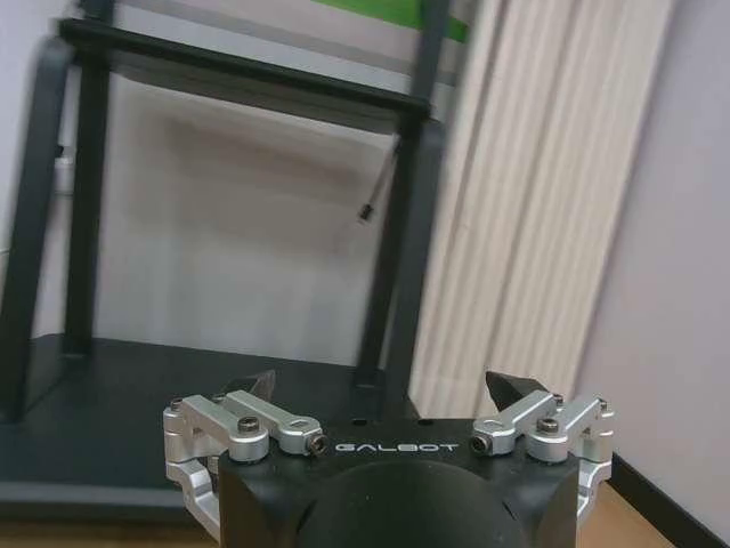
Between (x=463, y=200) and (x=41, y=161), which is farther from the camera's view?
(x=463, y=200)

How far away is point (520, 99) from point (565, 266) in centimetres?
33.4

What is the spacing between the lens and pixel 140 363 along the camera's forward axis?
79.8cm

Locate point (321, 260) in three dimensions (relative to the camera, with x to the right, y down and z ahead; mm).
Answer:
(-80, -35, 948)

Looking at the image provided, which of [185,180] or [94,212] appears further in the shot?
[185,180]

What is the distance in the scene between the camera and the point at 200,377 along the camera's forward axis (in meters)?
0.793

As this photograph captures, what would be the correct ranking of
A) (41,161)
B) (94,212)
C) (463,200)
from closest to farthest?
(41,161), (94,212), (463,200)

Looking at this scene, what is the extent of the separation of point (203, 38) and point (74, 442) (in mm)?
693

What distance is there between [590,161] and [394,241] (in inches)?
16.27

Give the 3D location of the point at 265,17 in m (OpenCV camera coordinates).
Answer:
(-0.172, -0.478, 0.816)

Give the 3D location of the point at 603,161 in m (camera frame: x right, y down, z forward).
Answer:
(0.474, -0.224, 0.856)

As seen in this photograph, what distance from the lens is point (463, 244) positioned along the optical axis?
33.01 inches

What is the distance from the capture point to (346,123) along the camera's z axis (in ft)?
2.535

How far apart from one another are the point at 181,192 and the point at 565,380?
2.889ft

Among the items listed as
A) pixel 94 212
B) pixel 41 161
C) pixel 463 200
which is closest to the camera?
pixel 41 161

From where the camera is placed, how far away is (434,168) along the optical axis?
663 mm

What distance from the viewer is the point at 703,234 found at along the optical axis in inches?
29.32

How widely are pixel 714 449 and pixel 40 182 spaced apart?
104.2 centimetres

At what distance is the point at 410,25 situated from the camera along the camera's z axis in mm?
869

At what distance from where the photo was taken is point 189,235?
0.882 m

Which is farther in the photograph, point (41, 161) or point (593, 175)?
point (593, 175)

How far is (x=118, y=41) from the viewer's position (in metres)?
0.530

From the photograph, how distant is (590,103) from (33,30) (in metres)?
0.989
